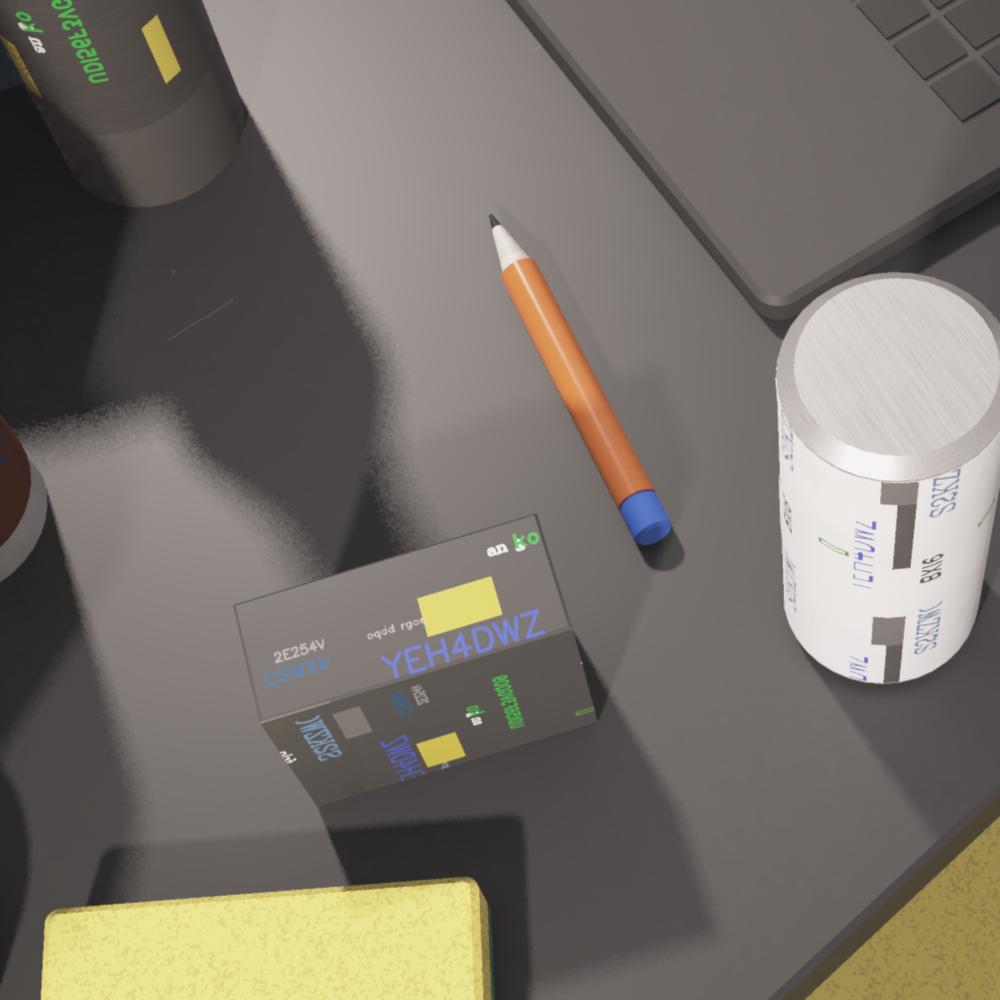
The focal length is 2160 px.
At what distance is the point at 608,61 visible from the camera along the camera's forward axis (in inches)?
26.54

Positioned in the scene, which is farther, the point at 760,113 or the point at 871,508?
the point at 760,113

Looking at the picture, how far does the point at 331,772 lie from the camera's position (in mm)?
573

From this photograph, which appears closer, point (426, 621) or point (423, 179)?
point (426, 621)

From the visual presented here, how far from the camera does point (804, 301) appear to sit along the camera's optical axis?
2.081 feet

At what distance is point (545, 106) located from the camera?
68.5cm

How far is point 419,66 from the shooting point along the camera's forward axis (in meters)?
0.698

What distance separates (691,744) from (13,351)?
0.247 metres

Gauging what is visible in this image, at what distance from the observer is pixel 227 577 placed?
0.628 m

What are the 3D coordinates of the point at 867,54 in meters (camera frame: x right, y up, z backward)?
(0.113, 0.137, -0.662)

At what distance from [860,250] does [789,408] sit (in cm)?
16.7

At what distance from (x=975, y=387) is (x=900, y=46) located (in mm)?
220

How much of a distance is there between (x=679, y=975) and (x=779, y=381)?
0.556ft

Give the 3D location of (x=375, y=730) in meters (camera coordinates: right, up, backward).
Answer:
(-0.032, -0.059, -0.556)

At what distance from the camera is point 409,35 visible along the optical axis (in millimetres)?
704

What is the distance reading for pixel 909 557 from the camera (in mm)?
508

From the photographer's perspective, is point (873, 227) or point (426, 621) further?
point (873, 227)
